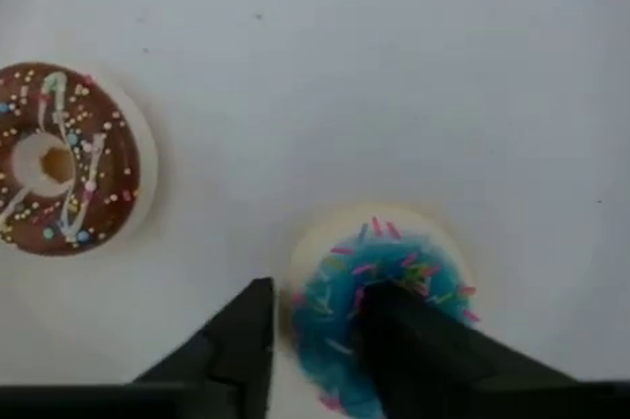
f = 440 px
1. To line up the gripper with the tiny brown sprinkled donut at pixel x=42, y=156, which way, right or left, should the gripper be moved in the camera's view?
left
2. Suppose I flip the picture like a mirror. Where does the tiny brown sprinkled donut at pixel x=42, y=156 land relative to the tiny blue donut at pixel x=329, y=317: right or left?
right
